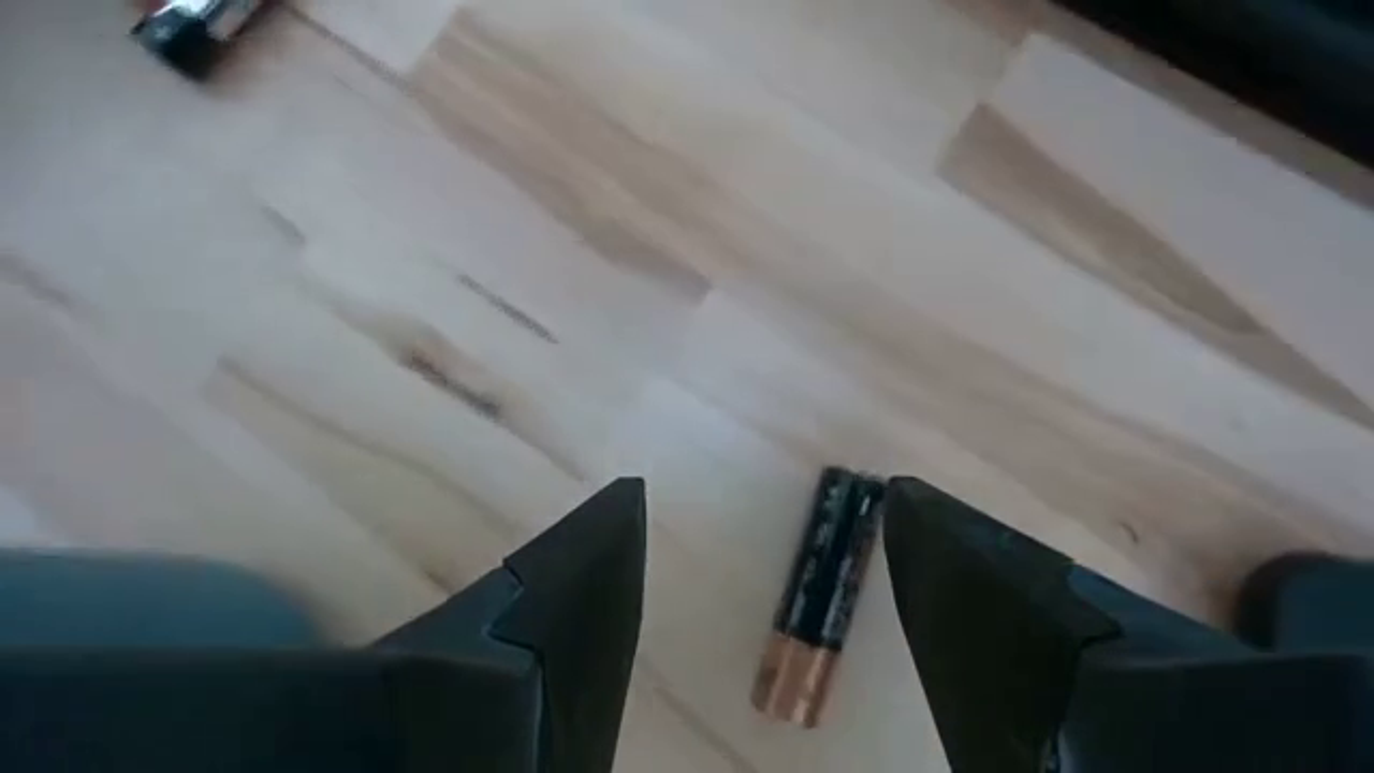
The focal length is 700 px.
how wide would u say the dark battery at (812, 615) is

About 13mm

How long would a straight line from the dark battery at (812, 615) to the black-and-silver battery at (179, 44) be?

About 194mm

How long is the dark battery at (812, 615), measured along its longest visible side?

About 49mm

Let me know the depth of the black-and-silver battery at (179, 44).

About 163mm

